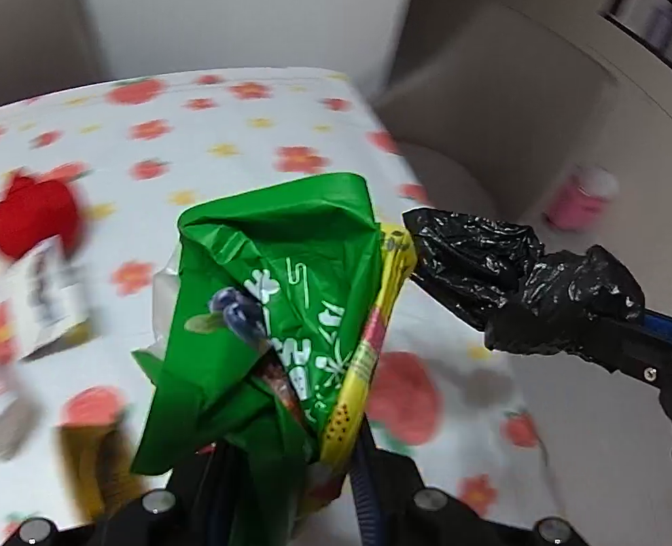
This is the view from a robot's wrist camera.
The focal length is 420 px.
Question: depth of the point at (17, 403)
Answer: Roughly 20.2 cm from the viewpoint.

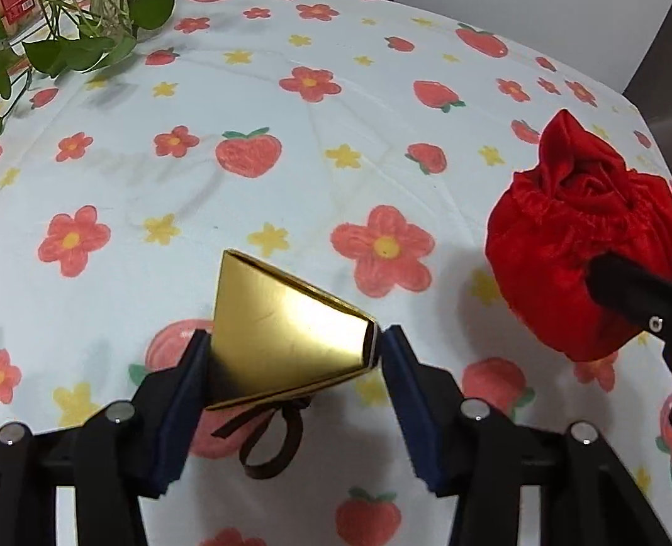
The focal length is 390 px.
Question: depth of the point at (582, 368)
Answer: Roughly 22.9 cm from the viewpoint.

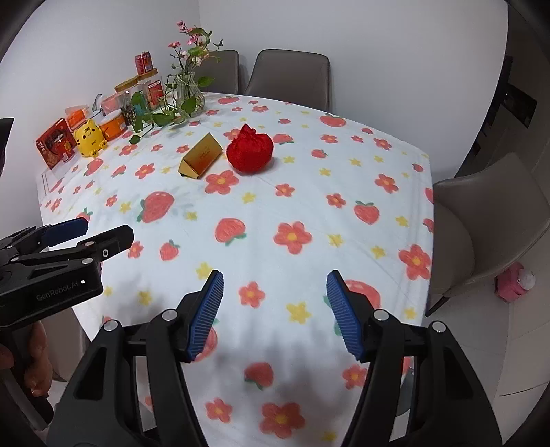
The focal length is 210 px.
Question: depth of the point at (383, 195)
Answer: Roughly 37.5 cm from the viewpoint.

